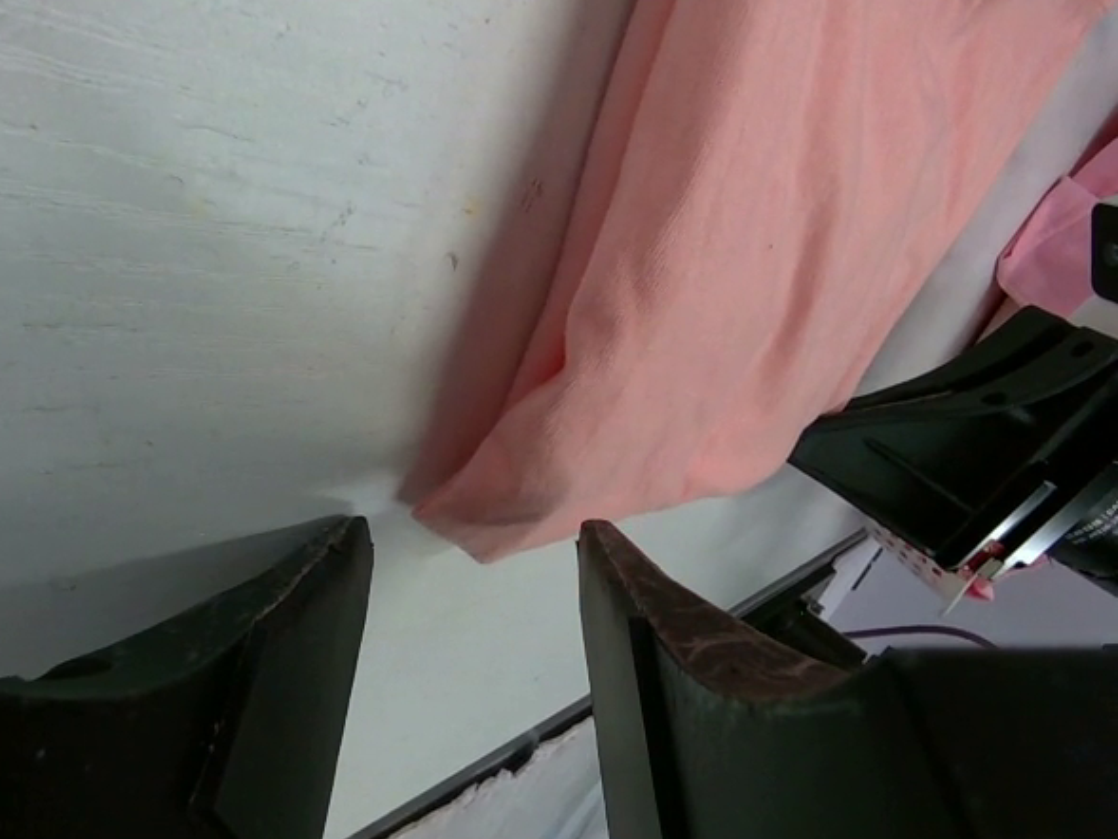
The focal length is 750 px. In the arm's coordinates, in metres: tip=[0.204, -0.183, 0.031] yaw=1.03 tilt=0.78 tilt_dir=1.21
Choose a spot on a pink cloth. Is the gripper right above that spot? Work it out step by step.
Pink cloth: pixel (800, 147)
Where the gripper would land: (443, 512)
Offset right in the image ≈ 0.079 m
Offset up in the image ≈ 0.058 m
Image right, in the arm's axes = (cos(yaw), sin(yaw)) = (cos(1.03), sin(1.03)) = (0.515, 0.857)
Image up, in the arm's axes = (-sin(yaw), cos(yaw)) = (-0.857, 0.515)
Move = offset right × image right + offset up × image up = 0.079 × (0.515, 0.857) + 0.058 × (-0.857, 0.515) = (-0.009, 0.098) m
Target = tip + move = (0.204, -0.183) + (-0.009, 0.098) = (0.195, -0.085) m
Distance to move = √((-0.009)² + 0.098²) = 0.098 m
Lined up (within 0.02 m)? 0.098 ≥ 0.02, so no
